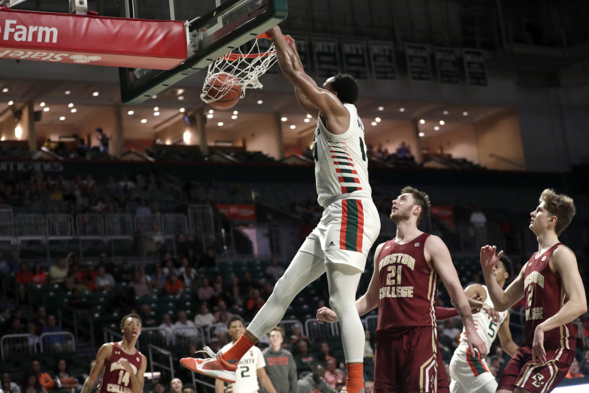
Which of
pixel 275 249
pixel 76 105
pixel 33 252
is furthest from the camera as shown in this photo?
pixel 76 105

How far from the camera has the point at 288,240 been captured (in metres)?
25.2

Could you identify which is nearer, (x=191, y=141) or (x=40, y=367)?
(x=40, y=367)

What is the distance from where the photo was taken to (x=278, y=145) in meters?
31.2

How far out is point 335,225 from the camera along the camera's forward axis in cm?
536

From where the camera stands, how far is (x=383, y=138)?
35.3 meters

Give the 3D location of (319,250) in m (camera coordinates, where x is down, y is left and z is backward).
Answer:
(0.40, -0.18, -5.46)

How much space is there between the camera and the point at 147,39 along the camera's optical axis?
6.41 meters

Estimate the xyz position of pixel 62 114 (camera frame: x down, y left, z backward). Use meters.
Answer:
(-3.27, 9.23, -29.70)

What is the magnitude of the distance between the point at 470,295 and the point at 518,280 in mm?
1679

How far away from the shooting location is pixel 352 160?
17.9 ft

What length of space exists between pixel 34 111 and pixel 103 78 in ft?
13.7

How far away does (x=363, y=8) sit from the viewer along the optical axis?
30.0 metres

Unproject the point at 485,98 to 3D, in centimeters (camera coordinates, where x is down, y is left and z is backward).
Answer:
(-419, -816, -3191)

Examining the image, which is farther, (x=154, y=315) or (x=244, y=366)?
(x=154, y=315)

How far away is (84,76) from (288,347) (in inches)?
572

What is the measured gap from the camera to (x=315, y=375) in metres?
12.1

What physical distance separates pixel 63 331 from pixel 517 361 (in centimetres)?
1131

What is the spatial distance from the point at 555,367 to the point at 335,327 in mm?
12559

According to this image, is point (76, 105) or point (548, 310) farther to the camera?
point (76, 105)

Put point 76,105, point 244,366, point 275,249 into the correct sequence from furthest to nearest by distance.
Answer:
point 76,105, point 275,249, point 244,366

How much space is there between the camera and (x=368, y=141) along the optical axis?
35656 mm

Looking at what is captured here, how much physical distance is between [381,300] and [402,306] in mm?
188
